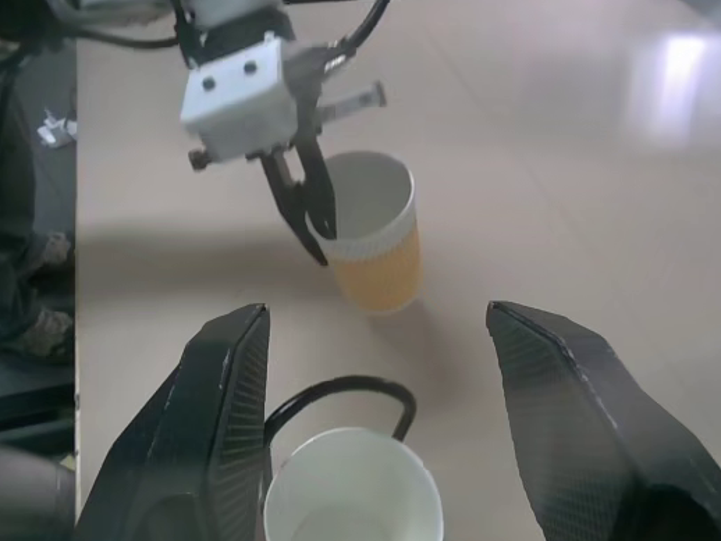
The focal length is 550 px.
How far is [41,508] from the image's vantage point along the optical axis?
385 mm

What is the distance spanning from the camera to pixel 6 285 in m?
0.97

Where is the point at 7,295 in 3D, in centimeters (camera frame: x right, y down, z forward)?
(-65.2, 4.6, 96.9)

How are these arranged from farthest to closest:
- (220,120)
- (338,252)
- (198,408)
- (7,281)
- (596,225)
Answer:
(7,281)
(596,225)
(338,252)
(220,120)
(198,408)

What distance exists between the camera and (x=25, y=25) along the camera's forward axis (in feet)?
0.91

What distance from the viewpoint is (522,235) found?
0.45 meters

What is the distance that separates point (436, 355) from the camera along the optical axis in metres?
0.37

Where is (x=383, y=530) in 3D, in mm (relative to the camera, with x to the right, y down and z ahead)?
(12, 141, 297)

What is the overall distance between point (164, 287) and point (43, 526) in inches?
7.86

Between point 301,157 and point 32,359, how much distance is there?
994 millimetres

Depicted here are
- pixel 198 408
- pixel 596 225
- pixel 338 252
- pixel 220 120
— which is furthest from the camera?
pixel 596 225

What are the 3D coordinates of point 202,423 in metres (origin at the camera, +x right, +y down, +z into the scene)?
(-0.019, 0.018, 0.065)

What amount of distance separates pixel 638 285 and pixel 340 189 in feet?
0.82

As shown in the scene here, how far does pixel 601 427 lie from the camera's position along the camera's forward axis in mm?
66

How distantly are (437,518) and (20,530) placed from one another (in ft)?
1.03

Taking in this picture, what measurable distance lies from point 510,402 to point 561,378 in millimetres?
21

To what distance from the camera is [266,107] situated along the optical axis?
0.23 meters

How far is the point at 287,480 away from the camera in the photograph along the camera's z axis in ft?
0.85

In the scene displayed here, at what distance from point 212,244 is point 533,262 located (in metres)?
0.25

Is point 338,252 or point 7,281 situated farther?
point 7,281

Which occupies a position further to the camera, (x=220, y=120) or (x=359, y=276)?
(x=359, y=276)

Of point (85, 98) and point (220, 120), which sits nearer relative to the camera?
point (220, 120)

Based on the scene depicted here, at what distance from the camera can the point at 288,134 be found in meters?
0.24
